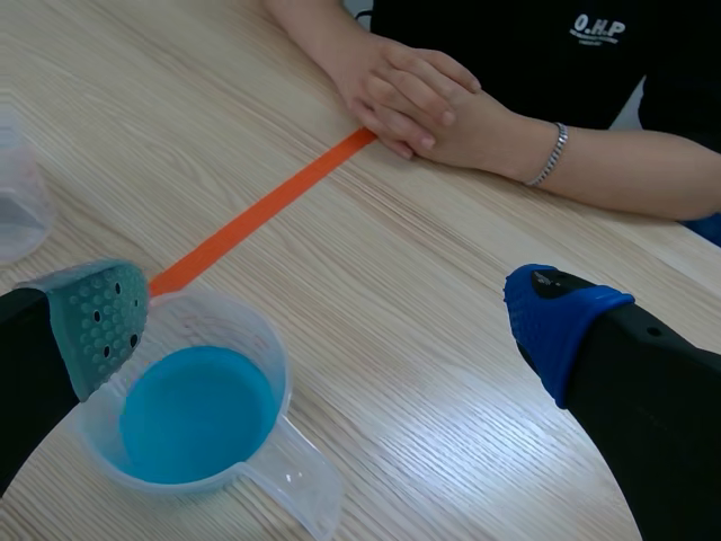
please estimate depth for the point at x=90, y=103 I'd estimate 39.9 cm.
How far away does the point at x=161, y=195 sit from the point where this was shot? Roughly 35.8 cm.
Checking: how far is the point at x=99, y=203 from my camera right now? Looks like 34.2 cm.
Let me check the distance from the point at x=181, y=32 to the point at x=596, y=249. Roughly 49.6 cm in a straight line.
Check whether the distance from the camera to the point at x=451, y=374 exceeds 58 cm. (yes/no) No.
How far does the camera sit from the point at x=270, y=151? Depth: 41.0 cm.
